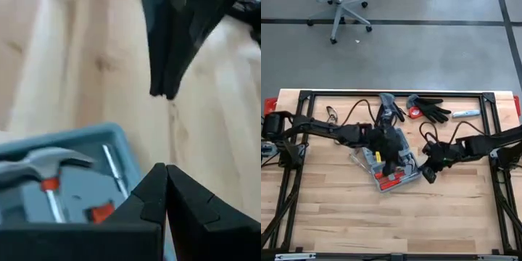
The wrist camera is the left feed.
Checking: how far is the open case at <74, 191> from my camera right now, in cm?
19.4 cm from the camera.
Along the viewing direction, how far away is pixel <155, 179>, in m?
It's roughly 0.086 m from the lens.
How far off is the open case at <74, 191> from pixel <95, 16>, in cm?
24.4 cm
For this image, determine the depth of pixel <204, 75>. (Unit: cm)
Approximately 35.7 cm.
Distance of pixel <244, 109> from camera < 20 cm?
No.
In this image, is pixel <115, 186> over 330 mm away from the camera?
No.
